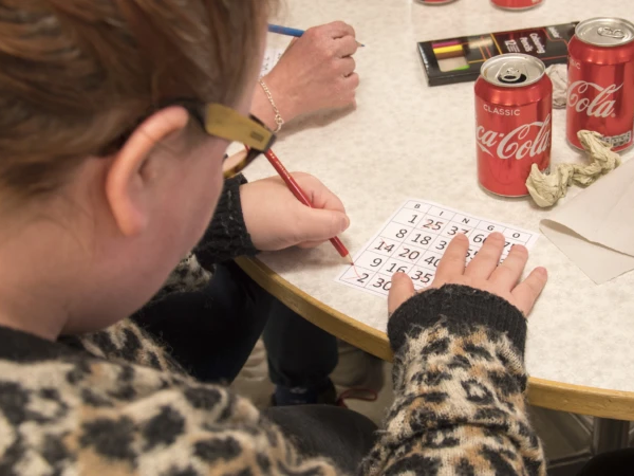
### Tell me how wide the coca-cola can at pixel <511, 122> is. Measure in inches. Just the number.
2.4

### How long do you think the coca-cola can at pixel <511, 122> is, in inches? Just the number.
4.6

